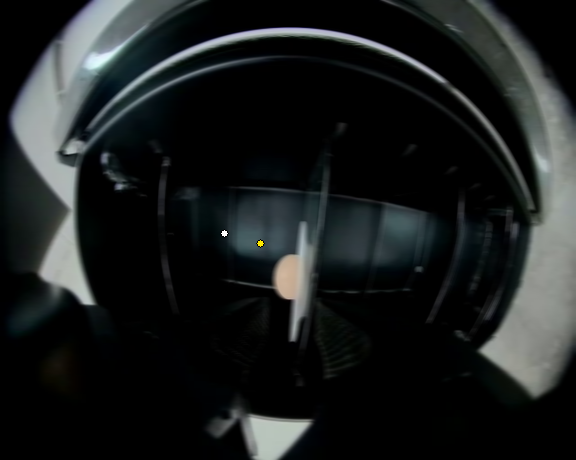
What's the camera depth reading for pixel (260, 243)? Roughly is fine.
0.37 m.
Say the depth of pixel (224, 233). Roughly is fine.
0.37 m from the camera.
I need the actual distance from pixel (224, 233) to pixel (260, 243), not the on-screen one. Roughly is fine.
That's roughly 0.11 m.
